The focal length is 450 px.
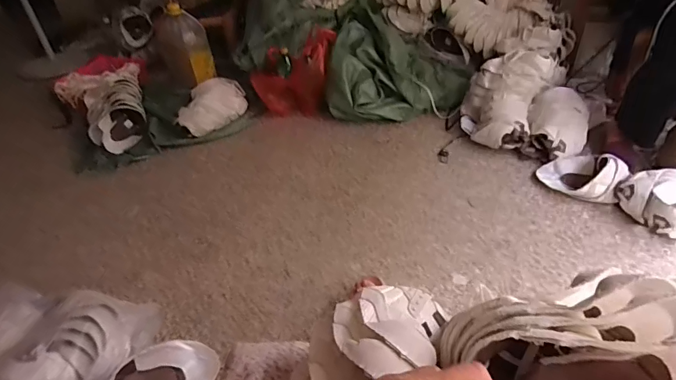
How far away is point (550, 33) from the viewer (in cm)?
160.4

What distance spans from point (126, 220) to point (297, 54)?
886mm

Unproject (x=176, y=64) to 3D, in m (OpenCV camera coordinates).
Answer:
(-0.633, -0.494, 1.764)

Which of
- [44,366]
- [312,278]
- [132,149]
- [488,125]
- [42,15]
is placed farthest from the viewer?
[42,15]

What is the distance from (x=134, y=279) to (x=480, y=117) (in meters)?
1.14

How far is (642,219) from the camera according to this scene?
1.11 metres

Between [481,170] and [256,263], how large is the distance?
742 millimetres

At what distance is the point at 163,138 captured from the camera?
5.130 ft

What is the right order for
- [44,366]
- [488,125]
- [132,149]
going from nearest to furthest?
[44,366] < [488,125] < [132,149]

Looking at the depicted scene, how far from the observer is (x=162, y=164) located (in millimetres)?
1496

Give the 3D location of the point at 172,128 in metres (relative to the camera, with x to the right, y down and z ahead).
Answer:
(-0.584, -0.219, 1.589)

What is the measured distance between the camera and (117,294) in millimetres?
1090

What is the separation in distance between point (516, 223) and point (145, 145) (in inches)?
48.29

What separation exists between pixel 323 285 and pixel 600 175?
2.574ft

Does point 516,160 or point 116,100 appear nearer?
point 516,160

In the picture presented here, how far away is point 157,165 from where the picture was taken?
149.4 cm

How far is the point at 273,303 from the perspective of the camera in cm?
105.0

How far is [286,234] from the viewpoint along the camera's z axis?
1214 mm

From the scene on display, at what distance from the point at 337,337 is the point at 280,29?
1.55m

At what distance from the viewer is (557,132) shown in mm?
1334

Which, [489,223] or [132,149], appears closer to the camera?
[489,223]

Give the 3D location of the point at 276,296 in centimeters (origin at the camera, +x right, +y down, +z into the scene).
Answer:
(-14.5, 25.2, 106.6)

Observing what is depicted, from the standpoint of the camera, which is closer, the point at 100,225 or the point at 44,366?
the point at 44,366
